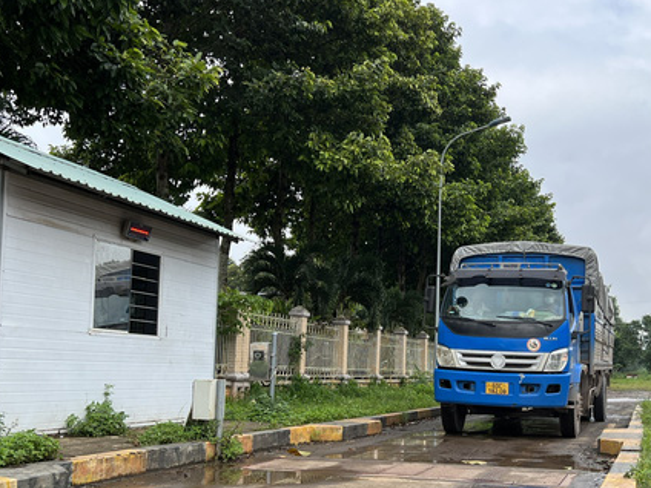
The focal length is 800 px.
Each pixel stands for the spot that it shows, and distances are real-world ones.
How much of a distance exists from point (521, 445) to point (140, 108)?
795 cm

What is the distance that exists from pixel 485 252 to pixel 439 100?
1577 centimetres

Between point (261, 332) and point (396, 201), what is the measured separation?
907 cm

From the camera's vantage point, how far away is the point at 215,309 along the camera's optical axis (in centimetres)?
1299

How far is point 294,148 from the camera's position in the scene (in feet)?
64.7

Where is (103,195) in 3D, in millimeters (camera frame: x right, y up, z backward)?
(-2717, 584, -10312)

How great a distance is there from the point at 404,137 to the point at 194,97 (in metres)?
11.2

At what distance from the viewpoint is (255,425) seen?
11.3 metres

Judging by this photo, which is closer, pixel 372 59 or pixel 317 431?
pixel 317 431

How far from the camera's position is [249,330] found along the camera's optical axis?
16.4 metres

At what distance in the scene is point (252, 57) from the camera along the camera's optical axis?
19309 mm

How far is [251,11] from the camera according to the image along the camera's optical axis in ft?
60.1

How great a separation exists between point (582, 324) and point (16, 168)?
9.29 meters

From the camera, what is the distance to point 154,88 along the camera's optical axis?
43.3ft

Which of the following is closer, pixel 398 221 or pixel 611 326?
pixel 611 326

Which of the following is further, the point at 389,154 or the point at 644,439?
the point at 389,154

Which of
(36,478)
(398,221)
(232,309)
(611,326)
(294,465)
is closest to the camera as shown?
(36,478)

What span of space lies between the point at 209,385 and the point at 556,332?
563 centimetres

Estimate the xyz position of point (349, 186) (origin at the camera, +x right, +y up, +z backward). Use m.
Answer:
(0.63, 1.45, -20.59)

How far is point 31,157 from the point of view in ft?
30.8

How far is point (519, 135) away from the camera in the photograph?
32.8m

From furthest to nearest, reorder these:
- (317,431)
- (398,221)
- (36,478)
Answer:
(398,221) → (317,431) → (36,478)

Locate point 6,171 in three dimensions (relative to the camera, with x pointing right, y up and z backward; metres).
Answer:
(-3.41, 0.77, -9.13)
